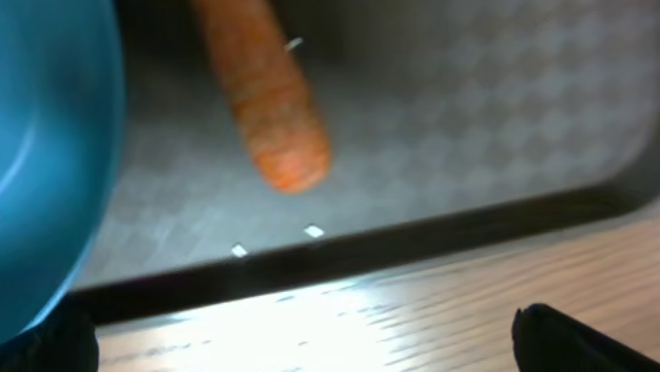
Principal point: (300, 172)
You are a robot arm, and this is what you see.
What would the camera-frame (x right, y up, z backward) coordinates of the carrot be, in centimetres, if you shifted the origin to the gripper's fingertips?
(-1.2, 6.5, -4.8)
